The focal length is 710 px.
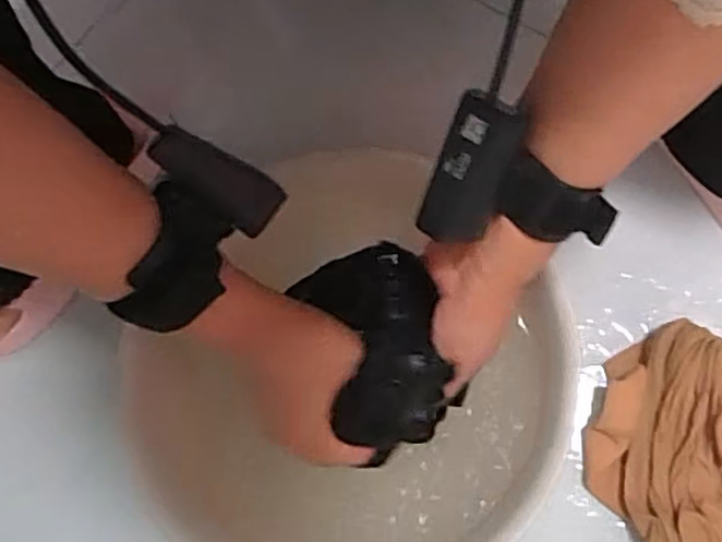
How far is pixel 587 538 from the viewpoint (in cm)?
54.4

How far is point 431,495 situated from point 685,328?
226mm

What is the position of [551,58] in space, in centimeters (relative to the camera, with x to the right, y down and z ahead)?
(9.2, -10.2, 31.9)

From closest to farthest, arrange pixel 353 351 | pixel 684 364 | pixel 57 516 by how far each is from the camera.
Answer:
pixel 353 351 → pixel 684 364 → pixel 57 516

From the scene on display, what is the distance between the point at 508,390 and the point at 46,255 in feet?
1.019

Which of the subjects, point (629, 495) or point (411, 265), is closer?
point (411, 265)

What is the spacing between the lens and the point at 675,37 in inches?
10.43

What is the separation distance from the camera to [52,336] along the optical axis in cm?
65.2

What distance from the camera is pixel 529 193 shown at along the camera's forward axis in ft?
1.126

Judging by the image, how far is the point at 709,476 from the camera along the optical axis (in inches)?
20.03

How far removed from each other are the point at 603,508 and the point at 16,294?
0.488 metres

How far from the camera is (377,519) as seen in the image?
0.504 metres

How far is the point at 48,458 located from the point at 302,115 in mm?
477

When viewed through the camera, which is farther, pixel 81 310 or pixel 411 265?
pixel 81 310

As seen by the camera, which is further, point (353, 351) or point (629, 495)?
point (629, 495)

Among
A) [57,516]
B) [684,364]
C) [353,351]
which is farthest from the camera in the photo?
[57,516]

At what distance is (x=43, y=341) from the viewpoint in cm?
65.5

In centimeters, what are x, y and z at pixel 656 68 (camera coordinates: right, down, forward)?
(12.6, -8.6, 27.7)

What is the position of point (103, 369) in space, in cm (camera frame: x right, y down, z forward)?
(-21.3, 7.9, 66.0)

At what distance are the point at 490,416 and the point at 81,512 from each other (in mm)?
344

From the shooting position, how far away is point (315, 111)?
914 millimetres

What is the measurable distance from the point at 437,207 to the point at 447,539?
0.262 meters

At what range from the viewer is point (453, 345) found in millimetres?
392
